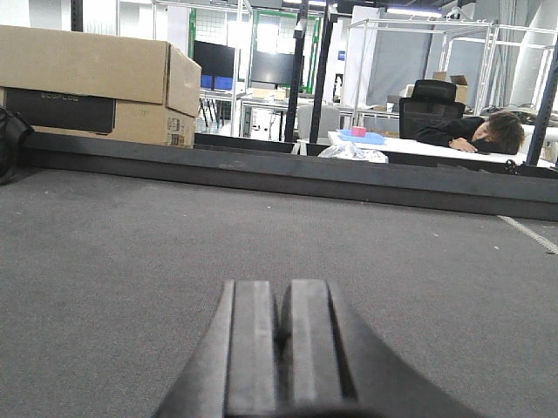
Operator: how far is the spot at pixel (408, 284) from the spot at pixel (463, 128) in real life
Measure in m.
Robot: Approx. 2.015 metres
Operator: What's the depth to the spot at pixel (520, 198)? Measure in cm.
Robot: Approx. 88.7 centimetres
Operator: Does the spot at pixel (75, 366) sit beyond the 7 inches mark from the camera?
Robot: Yes
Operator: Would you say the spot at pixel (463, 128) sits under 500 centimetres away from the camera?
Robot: Yes
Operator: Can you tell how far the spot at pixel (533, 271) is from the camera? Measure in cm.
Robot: Approx. 62.8 centimetres
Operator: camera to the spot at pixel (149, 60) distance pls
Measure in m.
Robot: Approx. 0.886 metres
